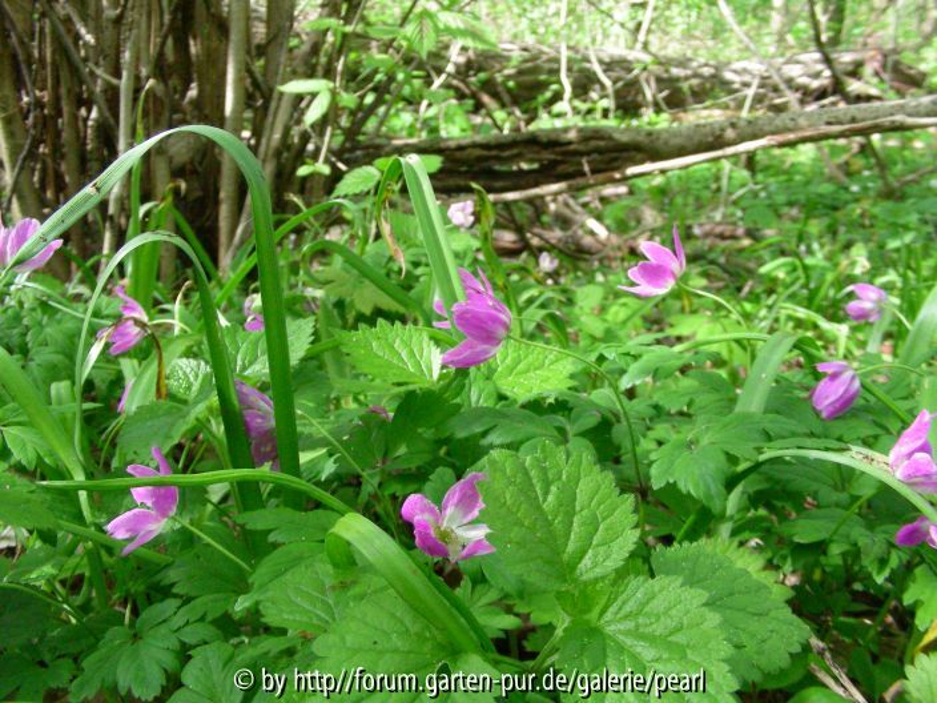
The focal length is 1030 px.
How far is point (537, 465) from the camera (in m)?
0.382
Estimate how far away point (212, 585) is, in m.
0.437
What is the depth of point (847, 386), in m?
0.491
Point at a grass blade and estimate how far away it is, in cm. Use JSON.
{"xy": [764, 373], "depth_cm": 49.8}
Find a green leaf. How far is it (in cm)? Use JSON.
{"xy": [555, 517], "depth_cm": 38.0}
